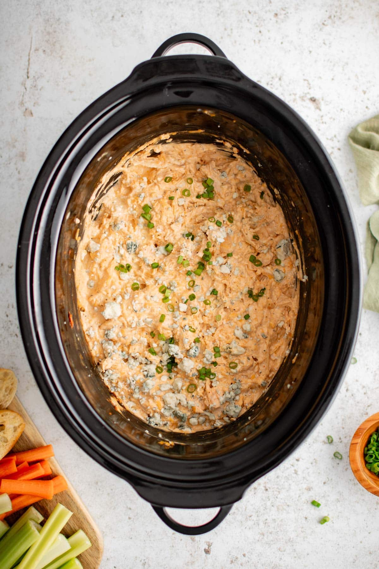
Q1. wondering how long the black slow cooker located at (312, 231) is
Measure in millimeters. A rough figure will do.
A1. 397mm.

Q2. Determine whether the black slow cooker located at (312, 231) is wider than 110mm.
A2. Yes.

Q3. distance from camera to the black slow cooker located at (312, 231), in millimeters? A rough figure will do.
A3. 468mm.

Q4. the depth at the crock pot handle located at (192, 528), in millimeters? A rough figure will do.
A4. 461mm.

